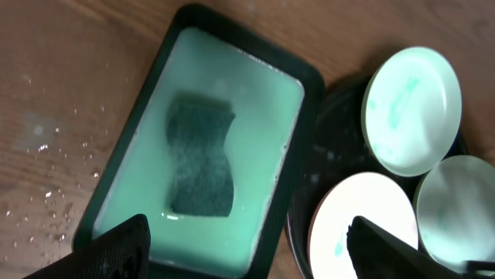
If the robot shifts sideways to the camera's right, does it go toward or away from the white plate at pixel (413, 100)? toward
Gripper's trailing side when heading for the sponge at pixel (199, 120), camera view: left or right? right
